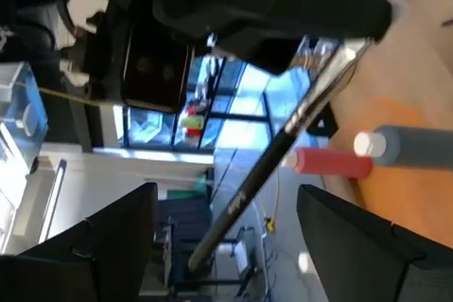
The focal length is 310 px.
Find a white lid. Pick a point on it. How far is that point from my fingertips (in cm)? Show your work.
Where the fingertips would meet: pixel (226, 196), depth ≈ 11.0 cm
White lid: pixel (369, 141), depth ≈ 33.5 cm
Forward = object depth − fingertip depth = 33.5 − 11.0 = 22.5 cm
Right of the fingertips ≈ 17.8 cm
Down from the fingertips ≈ -2.1 cm
Straight-line distance = √(forward² + right² + down²) = √(22.5² + 17.8² + (-2.1)²) = 28.8 cm
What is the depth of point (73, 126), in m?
4.41
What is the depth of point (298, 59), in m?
0.65
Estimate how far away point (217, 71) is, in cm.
228.8
